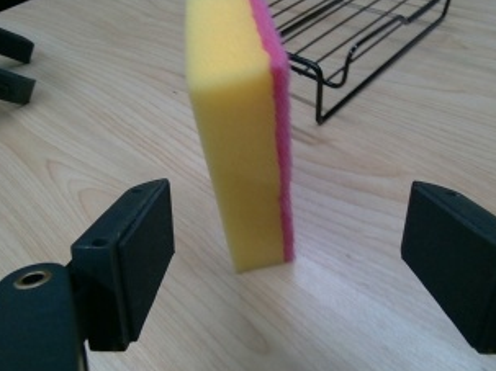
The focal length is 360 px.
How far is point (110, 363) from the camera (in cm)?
15.5
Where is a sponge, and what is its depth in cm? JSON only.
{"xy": [238, 72], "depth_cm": 9.9}
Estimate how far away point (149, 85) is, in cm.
30.1
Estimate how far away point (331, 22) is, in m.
0.349
